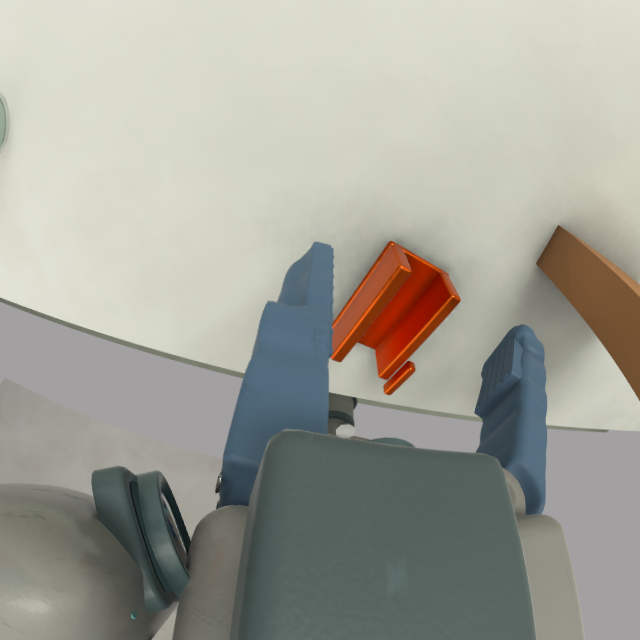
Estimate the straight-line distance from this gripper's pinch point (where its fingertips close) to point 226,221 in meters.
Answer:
0.066

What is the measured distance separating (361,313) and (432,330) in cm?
4.1

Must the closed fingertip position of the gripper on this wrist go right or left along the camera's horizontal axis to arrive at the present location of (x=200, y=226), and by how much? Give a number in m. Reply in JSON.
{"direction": "left", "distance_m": 0.071}

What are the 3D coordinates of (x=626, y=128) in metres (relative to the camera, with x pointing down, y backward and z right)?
(-0.117, -0.105, 0.187)

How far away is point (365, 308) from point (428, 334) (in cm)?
4.0

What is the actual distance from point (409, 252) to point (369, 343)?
6.9 cm

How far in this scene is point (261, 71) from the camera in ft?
0.382

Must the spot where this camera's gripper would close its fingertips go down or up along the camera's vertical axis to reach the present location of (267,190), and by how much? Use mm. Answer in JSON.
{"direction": "up", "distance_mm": 46}

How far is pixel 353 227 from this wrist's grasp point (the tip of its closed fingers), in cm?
3.7

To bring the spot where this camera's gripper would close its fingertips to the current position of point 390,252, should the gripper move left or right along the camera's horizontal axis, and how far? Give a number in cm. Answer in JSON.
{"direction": "right", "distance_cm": 3.4}

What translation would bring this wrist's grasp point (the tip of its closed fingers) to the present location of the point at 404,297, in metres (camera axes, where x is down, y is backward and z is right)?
(0.007, -0.038, 0.048)

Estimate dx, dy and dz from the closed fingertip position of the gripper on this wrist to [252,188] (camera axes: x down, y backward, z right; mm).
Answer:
(-48, -5, -38)

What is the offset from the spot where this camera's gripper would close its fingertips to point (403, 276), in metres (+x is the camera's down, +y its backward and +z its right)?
(0.000, 0.000, 0.037)

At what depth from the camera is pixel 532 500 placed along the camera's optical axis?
2.58 inches

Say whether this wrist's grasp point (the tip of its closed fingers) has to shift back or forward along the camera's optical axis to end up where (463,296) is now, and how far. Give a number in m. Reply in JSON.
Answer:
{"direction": "forward", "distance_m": 0.041}

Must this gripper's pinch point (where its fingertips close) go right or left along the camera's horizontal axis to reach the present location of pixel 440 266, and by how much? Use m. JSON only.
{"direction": "right", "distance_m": 0.068}

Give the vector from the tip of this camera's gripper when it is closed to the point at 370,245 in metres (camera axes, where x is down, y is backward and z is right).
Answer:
(-0.021, -0.023, 0.025)

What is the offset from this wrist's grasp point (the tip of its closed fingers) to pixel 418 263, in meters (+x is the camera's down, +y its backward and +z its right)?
(-0.011, -0.023, 0.053)

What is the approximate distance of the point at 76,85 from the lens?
109 millimetres

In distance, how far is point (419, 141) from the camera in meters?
0.135
